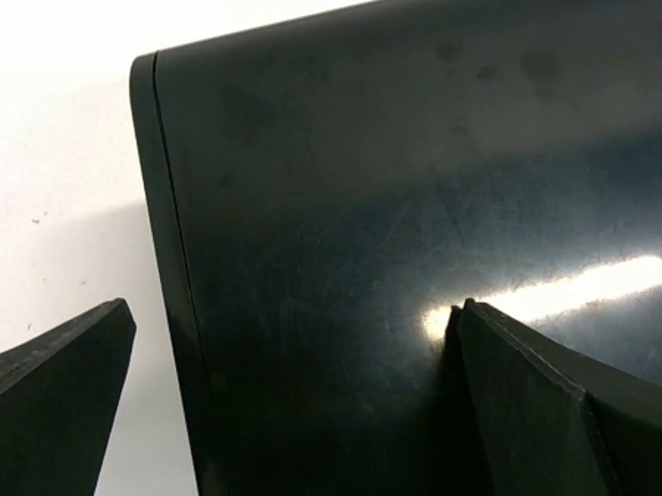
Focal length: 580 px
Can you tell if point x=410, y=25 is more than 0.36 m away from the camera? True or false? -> False
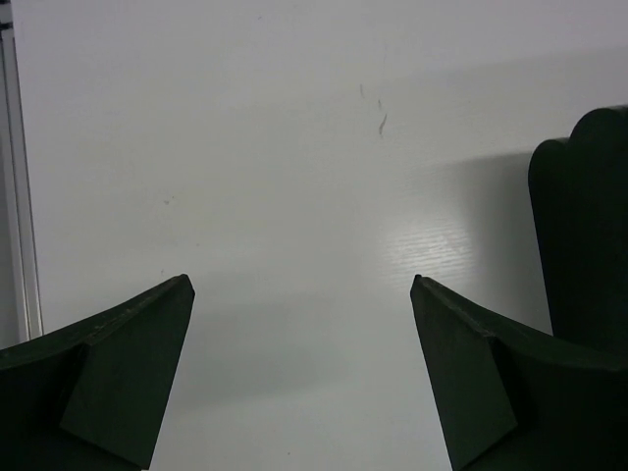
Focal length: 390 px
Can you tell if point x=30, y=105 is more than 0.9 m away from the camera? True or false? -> False
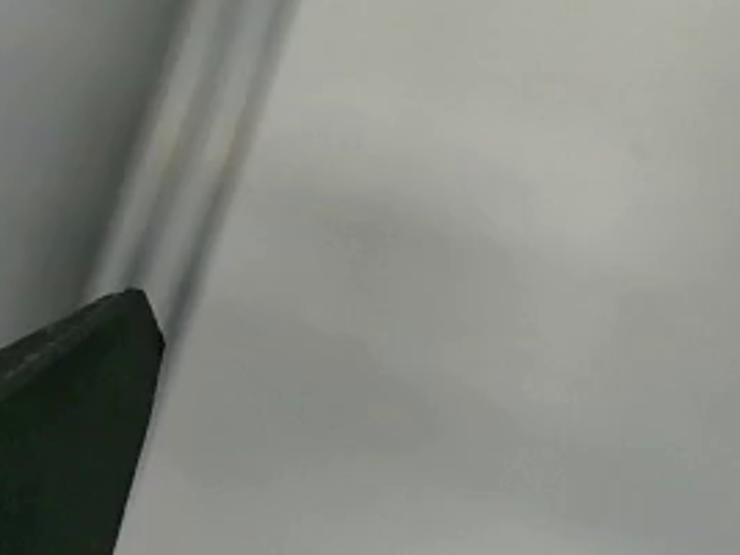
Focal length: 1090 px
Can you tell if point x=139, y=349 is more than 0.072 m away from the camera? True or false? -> True
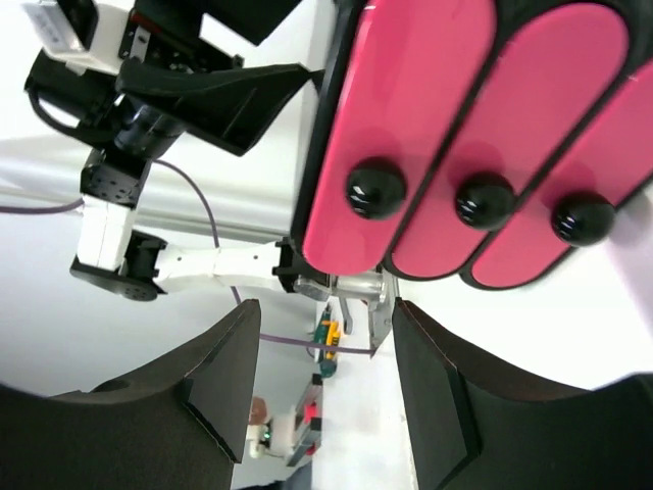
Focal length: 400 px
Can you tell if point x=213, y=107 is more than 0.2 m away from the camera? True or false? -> True
